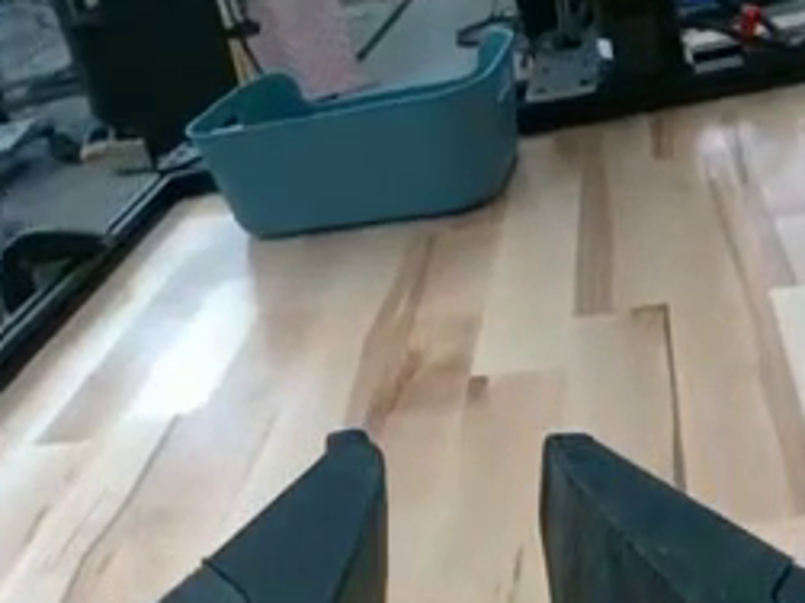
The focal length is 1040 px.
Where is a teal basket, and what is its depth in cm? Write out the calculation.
Pixel: (396, 155)
Edges: (212, 174), (514, 113)
Apparent span = √((514 − 212)² + (174 − 113)²) = 308 px
Real span ≈ 19.1 cm
Depth = focal length × real span / apparent span = 1040 × 19.1 / 308 = 64.5 cm
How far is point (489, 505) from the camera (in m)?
0.377
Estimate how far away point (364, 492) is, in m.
0.089
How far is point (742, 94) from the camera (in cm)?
69.2
